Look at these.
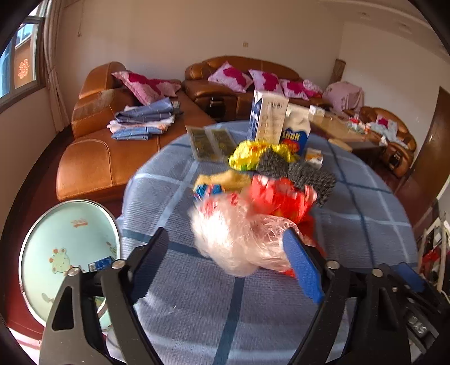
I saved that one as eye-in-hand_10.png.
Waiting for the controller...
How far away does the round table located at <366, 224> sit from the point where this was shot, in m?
0.226

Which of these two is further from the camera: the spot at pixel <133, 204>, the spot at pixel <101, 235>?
spot at pixel <101, 235>

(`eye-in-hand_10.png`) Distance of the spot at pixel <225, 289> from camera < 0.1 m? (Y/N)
N.

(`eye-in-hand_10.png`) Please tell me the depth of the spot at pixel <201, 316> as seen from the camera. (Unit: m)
0.119

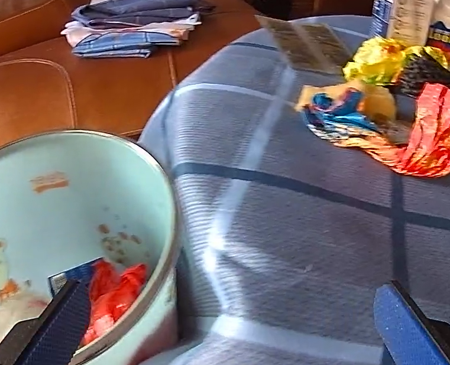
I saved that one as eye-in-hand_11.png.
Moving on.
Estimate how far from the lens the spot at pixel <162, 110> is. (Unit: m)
0.337

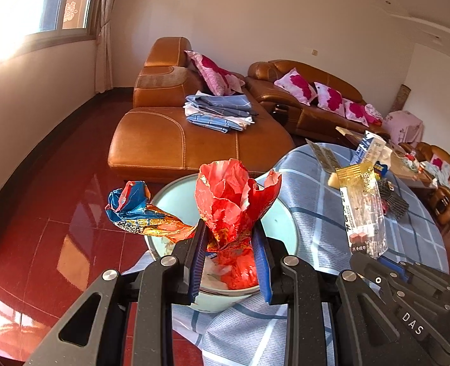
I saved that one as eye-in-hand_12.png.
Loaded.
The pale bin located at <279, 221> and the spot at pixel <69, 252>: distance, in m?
0.927

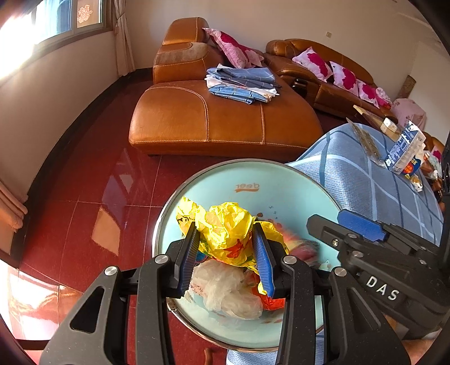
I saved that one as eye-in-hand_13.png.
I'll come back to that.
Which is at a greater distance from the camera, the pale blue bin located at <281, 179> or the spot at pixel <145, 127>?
spot at pixel <145, 127>

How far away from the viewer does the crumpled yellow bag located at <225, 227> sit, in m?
0.098

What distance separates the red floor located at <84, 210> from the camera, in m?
0.718

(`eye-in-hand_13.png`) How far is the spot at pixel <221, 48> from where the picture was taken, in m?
1.021

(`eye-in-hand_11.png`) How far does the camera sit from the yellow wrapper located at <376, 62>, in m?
0.312

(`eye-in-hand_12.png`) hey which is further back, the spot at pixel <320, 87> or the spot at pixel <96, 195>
spot at pixel <320, 87>

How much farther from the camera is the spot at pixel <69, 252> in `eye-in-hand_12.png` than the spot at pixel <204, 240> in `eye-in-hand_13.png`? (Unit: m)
0.555

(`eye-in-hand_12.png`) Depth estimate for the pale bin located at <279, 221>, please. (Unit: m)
0.318

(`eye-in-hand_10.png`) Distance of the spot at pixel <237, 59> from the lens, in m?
2.040

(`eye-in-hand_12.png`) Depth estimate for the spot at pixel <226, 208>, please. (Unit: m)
0.090

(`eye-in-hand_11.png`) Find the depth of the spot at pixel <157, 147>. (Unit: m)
0.311

